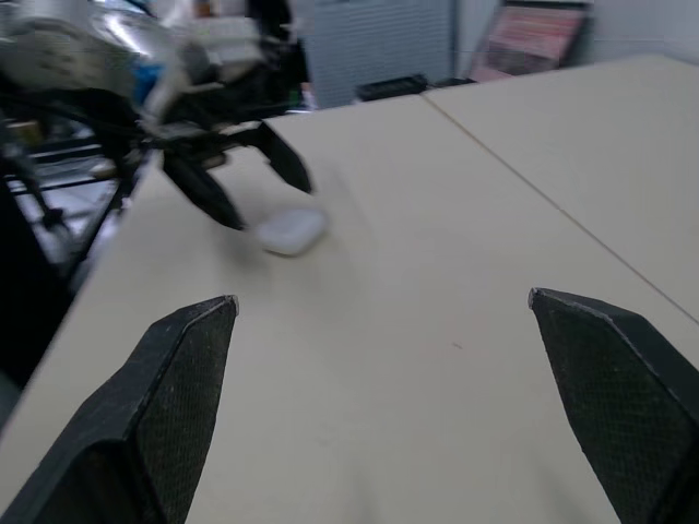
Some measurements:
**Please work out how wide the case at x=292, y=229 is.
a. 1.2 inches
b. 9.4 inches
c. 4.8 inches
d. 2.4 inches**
d

